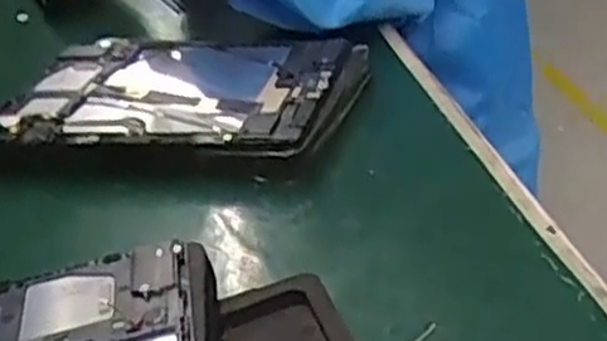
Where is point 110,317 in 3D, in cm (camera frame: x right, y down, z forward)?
(-8.6, 6.7, 39.2)

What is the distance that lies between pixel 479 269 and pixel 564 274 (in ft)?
0.15

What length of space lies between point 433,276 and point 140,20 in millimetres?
652

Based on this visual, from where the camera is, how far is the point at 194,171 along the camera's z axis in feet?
1.84

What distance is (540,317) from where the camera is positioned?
0.41 meters

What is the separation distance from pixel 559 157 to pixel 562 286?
1.28 metres

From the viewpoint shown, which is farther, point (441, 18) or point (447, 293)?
point (441, 18)

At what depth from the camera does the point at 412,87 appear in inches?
25.36

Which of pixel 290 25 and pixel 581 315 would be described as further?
pixel 290 25

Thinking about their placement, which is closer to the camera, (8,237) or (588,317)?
(588,317)

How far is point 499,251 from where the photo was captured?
1.491 ft

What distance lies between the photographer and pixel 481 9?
3.120ft

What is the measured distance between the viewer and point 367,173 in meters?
0.55

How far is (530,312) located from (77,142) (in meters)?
0.34

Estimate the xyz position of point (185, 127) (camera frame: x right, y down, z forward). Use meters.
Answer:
(-0.078, -0.029, 0.577)

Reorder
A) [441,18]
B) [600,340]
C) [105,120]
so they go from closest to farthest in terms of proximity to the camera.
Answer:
[600,340]
[105,120]
[441,18]

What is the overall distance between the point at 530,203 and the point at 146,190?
0.819 feet

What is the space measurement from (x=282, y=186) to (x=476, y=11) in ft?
1.61

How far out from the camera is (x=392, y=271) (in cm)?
45.4

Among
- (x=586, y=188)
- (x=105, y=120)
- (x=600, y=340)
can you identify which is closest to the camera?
(x=600, y=340)

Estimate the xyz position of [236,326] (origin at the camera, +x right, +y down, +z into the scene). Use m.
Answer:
(-0.032, 0.077, 0.418)

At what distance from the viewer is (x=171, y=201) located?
0.55 m

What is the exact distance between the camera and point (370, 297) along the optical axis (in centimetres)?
43.7
